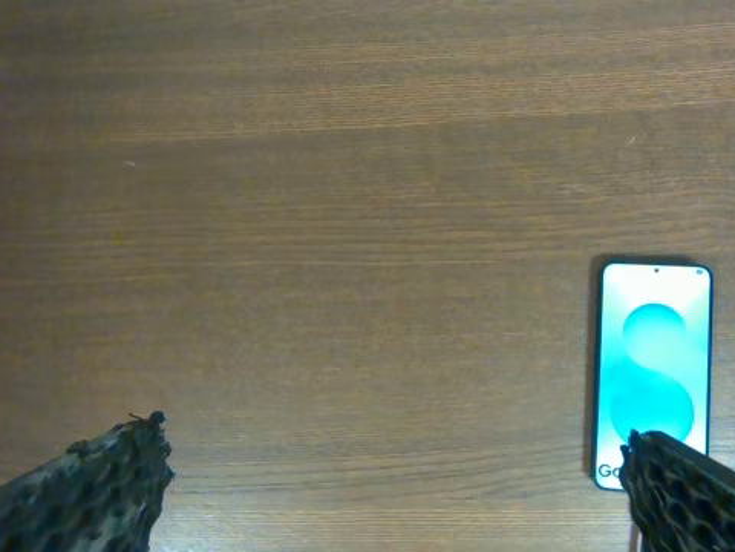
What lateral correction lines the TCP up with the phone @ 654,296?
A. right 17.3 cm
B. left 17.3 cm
A. right 17.3 cm
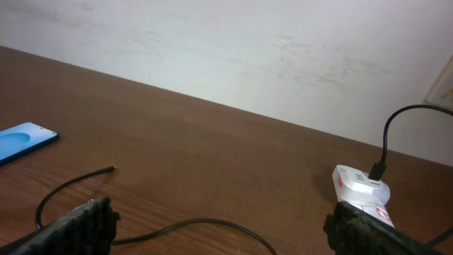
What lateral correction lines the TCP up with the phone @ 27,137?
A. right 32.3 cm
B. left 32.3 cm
B. left 32.3 cm
